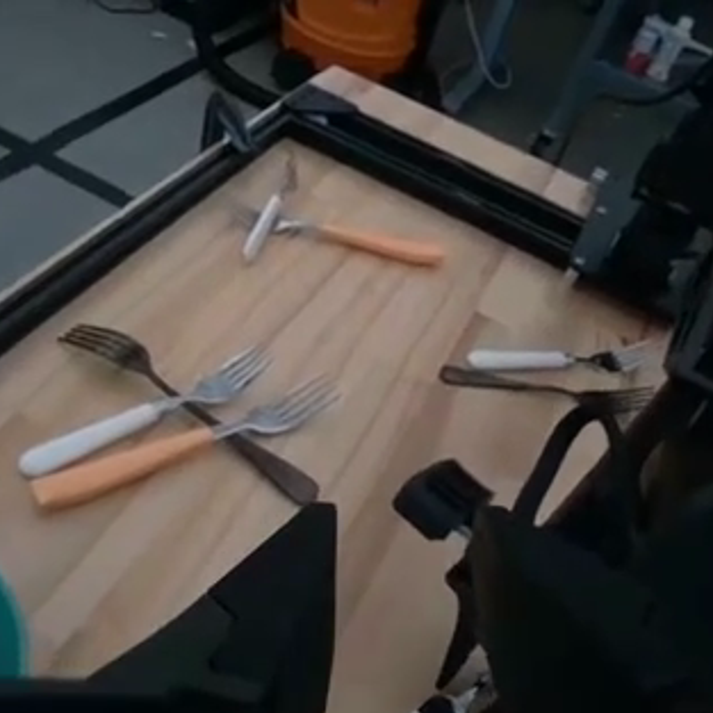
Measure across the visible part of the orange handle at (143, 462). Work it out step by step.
True span ≈ 10.8 cm
Edge pixels: (35, 499), (212, 440)
Span in pixels = √((212 − 35)² + (499 − 440)²) = 187 px
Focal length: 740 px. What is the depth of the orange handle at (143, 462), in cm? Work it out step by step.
Depth = focal length × true span / span in pixels = 740 × 10.8 / 187 = 42.7 cm
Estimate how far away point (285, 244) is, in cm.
61.8
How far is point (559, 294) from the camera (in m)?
0.671
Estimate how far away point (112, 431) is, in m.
0.451
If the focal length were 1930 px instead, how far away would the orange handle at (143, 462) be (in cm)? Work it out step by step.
Depth = focal length × true span / span in pixels = 1930 × 10.8 / 187 = 111.5 cm
